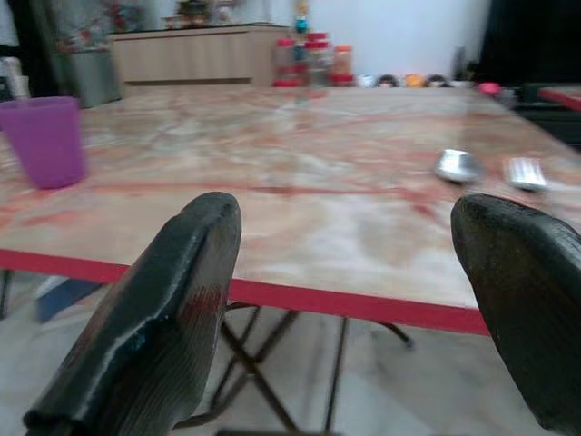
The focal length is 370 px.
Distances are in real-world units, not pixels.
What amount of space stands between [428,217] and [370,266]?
0.288 feet

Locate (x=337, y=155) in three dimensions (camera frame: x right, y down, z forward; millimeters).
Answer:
(57, -72, 447)

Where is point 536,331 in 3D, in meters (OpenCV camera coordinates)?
(0.046, 0.022, 0.069)

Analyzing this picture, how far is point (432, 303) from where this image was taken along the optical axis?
20.3 cm

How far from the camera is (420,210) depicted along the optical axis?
12.06 inches

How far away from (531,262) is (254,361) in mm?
662

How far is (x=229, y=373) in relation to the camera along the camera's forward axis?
34.47 inches

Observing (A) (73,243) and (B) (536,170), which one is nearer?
(A) (73,243)

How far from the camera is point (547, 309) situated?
0.213ft

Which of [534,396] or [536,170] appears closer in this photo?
[534,396]

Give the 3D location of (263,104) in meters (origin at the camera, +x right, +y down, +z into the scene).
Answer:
(-0.058, -0.242, 0.801)

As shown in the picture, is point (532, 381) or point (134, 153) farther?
point (134, 153)

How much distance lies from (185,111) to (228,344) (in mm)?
474

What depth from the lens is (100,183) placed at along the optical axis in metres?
0.393

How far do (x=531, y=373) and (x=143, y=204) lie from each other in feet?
1.064

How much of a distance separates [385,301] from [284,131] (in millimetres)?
409

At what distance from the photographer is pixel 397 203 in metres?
0.319

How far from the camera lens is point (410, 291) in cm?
21.3

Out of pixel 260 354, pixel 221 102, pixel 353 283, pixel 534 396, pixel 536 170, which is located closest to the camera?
pixel 534 396

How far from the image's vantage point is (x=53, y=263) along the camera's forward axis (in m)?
0.266

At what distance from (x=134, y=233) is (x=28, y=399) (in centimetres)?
102.5

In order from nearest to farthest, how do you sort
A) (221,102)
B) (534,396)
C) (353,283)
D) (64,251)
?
(534,396) → (353,283) → (64,251) → (221,102)

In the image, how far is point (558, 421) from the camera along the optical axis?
2.55 inches
